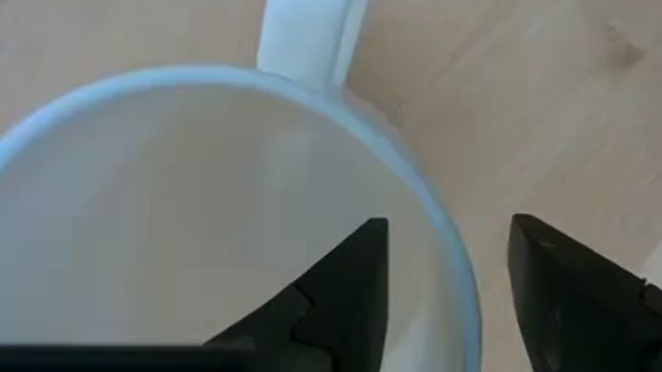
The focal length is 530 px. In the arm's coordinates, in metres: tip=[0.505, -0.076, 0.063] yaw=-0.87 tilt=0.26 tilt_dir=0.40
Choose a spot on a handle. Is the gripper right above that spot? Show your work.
Handle: pixel (322, 23)
Going straight down, the gripper lands at: (405, 189)
Offset right in the picture ≈ -0.023 m
Offset up in the picture ≈ 0.043 m
Picture right, in the arm's axes = (cos(yaw), sin(yaw)) = (cos(-0.87), sin(-0.87)) = (0.645, -0.764)
Picture up, in the arm's axes = (-sin(yaw), cos(yaw)) = (0.764, 0.645)
Move = offset right * picture right + offset up * picture up = -0.023 * (0.645, -0.764) + 0.043 * (0.764, 0.645) = (0.018, 0.045) m
Goal = tip + move = (0.505, -0.076) + (0.018, 0.045) = (0.523, -0.031) m
Length of the move = sqrt(0.018^2 + 0.045^2) = 0.048 m
Lined up (within 0.02 m)? 0.048 >= 0.02, so no
